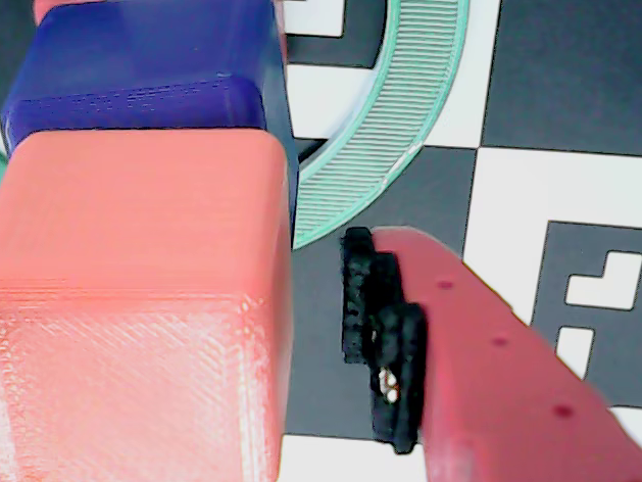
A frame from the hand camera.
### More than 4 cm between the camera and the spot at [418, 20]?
Yes

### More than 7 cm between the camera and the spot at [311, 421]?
Yes

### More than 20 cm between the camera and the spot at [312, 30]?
No

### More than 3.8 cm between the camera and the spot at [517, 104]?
Yes

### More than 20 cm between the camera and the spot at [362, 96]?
No

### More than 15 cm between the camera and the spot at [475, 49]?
No

